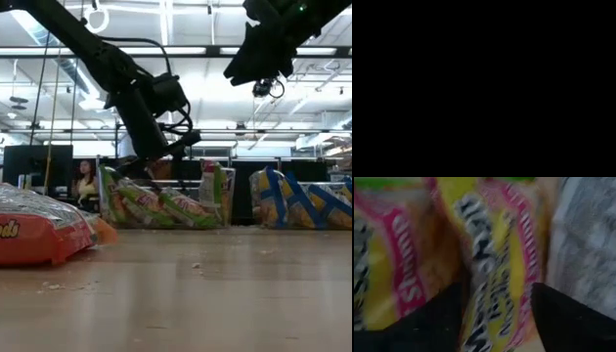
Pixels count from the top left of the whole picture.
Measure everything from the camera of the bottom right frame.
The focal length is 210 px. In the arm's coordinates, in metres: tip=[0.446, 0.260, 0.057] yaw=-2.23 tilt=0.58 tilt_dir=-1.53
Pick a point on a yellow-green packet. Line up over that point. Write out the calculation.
Yellow-green packet: at (490, 267)
Spot straight below the gripper: (496, 291)
Gap right in the picture ≈ -0.005 m
Gap up in the picture ≈ 0.014 m
Picture right, in the arm's axes = (cos(yaw), sin(yaw)) = (cos(-2.23), sin(-2.23)) = (-0.612, -0.790)
Picture up, in the arm's axes = (-sin(yaw), cos(yaw)) = (0.790, -0.612)
Move = gap right · picture right + gap up · picture up = -0.005 · (-0.612, -0.790) + 0.014 · (0.790, -0.612) = (0.014, -0.005) m
Goal = tip + move = (0.446, 0.260) + (0.014, -0.005) = (0.460, 0.255) m
Length of the move = √(0.014² + (-0.005)²) = 0.015 m
Lined up before moving (within 0.02 m)? 0.015 < 0.02, so yes
